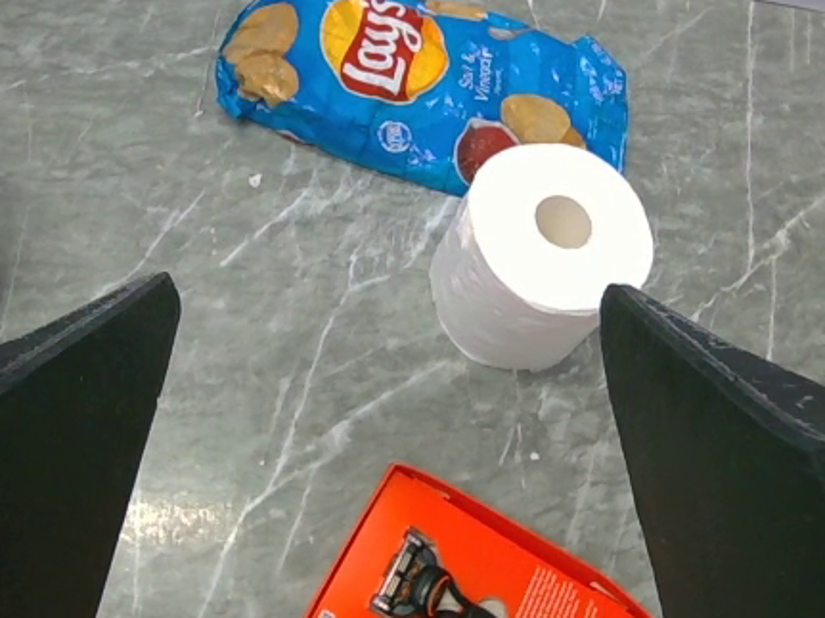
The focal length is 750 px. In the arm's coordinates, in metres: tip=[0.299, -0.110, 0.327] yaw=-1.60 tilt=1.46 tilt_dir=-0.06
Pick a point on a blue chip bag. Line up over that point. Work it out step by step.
Blue chip bag: pixel (410, 88)
Where the gripper would land: (268, 543)
Error right in the image ≈ 0.062 m
Error up in the image ≈ 0.297 m
Image right, in the arm's axes = (cos(yaw), sin(yaw)) = (cos(-1.60), sin(-1.60)) = (-0.029, -1.000)
Image up, in the arm's axes = (-sin(yaw), cos(yaw)) = (1.000, -0.029)
Move = error right × image right + error up × image up = 0.062 × (-0.029, -1.000) + 0.297 × (1.000, -0.029) = (0.295, -0.071) m
Target = tip + move = (0.299, -0.110) + (0.295, -0.071) = (0.594, -0.181) m
Distance to move = √(0.295² + (-0.071)²) = 0.303 m
Lined up before the move (within 0.02 m)? 0.303 ≥ 0.02, so no
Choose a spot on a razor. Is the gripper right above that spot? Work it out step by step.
Razor: pixel (420, 588)
Where the gripper would land: (268, 543)
Error right in the image ≈ 0.081 m
Error up in the image ≈ -0.021 m
Image right, in the arm's axes = (cos(yaw), sin(yaw)) = (cos(-1.60), sin(-1.60)) = (-0.029, -1.000)
Image up, in the arm's axes = (-sin(yaw), cos(yaw)) = (1.000, -0.029)
Move = error right × image right + error up × image up = 0.081 × (-0.029, -1.000) + (-0.021) × (1.000, -0.029) = (-0.023, -0.080) m
Target = tip + move = (0.299, -0.110) + (-0.023, -0.080) = (0.276, -0.190) m
Distance to move = √((-0.023)² + (-0.080)²) = 0.083 m
Lined up (within 0.02 m)? 0.083 ≥ 0.02, so no
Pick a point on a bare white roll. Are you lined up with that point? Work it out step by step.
Bare white roll: pixel (552, 228)
Where the gripper would land: (268, 543)
Error right in the image ≈ 0.139 m
Error up in the image ≈ 0.165 m
Image right, in the arm's axes = (cos(yaw), sin(yaw)) = (cos(-1.60), sin(-1.60)) = (-0.029, -1.000)
Image up, in the arm's axes = (-sin(yaw), cos(yaw)) = (1.000, -0.029)
Move = error right × image right + error up × image up = 0.139 × (-0.029, -1.000) + 0.165 × (1.000, -0.029) = (0.161, -0.144) m
Target = tip + move = (0.299, -0.110) + (0.161, -0.144) = (0.460, -0.254) m
Distance to move = √(0.161² + (-0.144)²) = 0.216 m
Lined up (within 0.02 m)? 0.216 ≥ 0.02, so no
